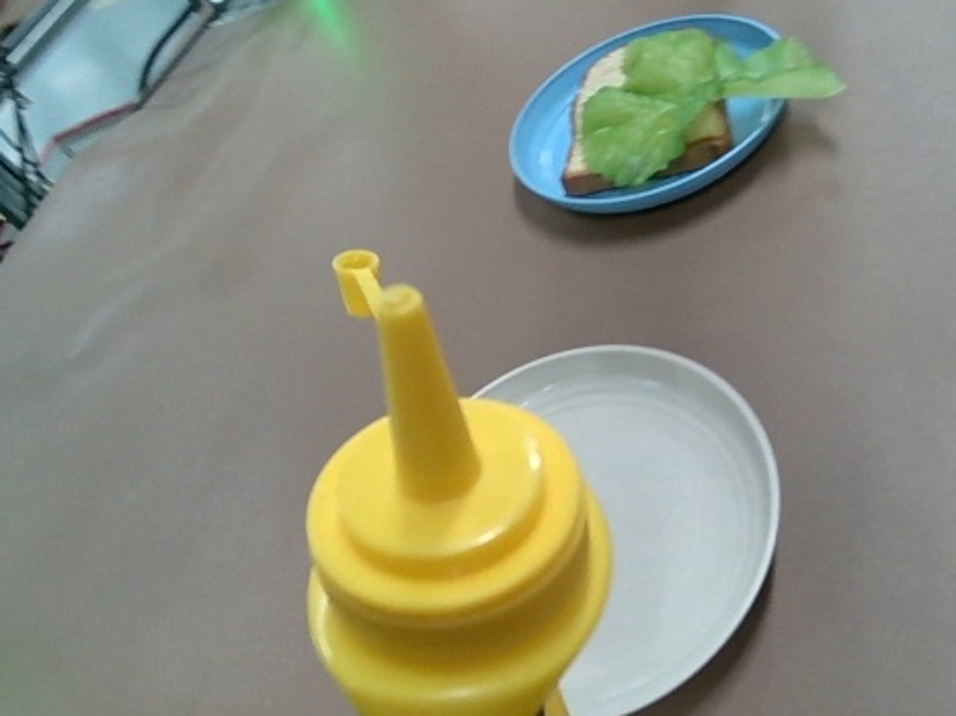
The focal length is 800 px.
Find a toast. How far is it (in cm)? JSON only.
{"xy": [708, 134], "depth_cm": 50.6}
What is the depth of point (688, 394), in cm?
40.1
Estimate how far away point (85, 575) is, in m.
0.522
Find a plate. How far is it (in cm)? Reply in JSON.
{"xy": [671, 450], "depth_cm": 39.7}
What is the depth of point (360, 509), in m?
0.107
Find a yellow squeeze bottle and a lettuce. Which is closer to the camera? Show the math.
Yellow squeeze bottle: pixel (452, 522), depth ≈ 10.4 cm
Lettuce: pixel (682, 72), depth ≈ 51.7 cm
Compare the depths: 10.4 < 51.7
Closer: yellow squeeze bottle
